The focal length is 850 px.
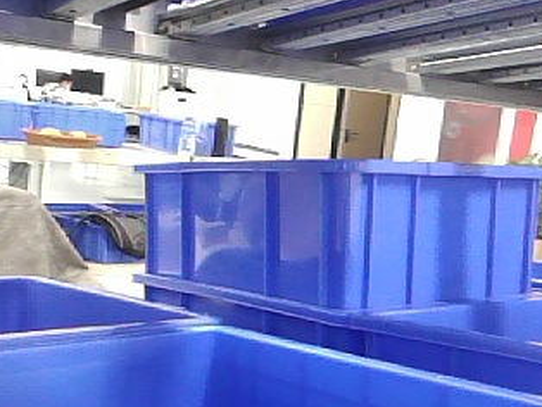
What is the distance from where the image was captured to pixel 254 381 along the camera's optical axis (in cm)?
66.4

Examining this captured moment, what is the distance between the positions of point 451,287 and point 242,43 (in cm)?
46.1

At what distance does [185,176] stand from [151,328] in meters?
0.390

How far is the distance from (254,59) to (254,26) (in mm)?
45

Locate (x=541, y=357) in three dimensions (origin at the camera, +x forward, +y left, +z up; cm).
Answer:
(64.6, -20.5, -11.8)

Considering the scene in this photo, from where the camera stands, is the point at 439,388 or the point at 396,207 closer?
the point at 439,388

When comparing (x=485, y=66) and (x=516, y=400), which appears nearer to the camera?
(x=516, y=400)

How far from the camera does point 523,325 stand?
957 mm

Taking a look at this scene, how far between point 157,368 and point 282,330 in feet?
0.829

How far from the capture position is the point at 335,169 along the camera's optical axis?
2.784 feet

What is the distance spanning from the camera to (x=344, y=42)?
1.231m

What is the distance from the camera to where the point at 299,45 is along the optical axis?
1.171 meters

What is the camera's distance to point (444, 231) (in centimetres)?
92.5

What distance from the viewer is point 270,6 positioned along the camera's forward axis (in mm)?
952

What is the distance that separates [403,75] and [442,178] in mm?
477

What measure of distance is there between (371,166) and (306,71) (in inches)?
17.59

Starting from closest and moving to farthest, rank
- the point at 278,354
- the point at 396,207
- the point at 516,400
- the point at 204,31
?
the point at 516,400 → the point at 278,354 → the point at 396,207 → the point at 204,31

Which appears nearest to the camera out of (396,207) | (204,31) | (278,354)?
(278,354)

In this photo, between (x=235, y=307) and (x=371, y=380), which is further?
(x=235, y=307)

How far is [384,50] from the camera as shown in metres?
1.211

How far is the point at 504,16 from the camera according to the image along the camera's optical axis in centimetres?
101.9

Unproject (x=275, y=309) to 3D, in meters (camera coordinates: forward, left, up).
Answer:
(0.901, -0.005, -0.113)

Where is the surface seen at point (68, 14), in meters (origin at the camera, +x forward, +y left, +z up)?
(0.986, 0.231, 0.215)
